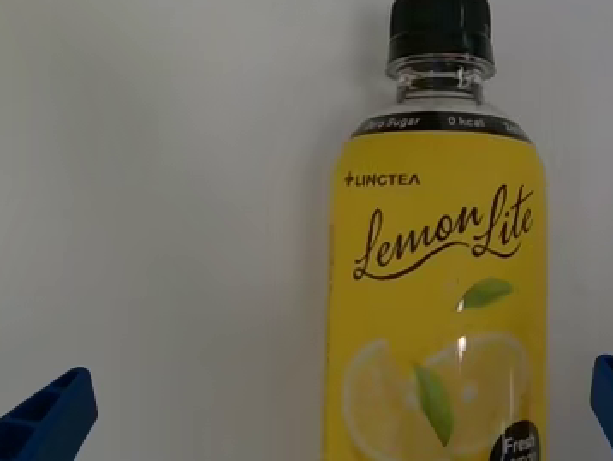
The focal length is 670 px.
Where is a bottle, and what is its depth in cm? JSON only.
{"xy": [439, 391], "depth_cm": 16.6}
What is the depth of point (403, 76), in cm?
20.0
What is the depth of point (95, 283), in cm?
22.9
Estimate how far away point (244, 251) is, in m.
0.229
